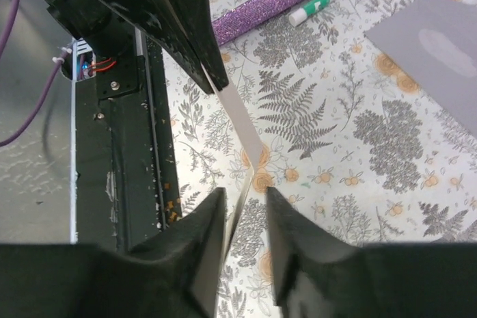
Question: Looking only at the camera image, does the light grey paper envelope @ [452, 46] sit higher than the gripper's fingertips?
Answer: yes

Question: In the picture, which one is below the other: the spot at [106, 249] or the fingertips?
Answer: the spot at [106, 249]

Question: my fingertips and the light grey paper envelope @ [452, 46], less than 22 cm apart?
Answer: no

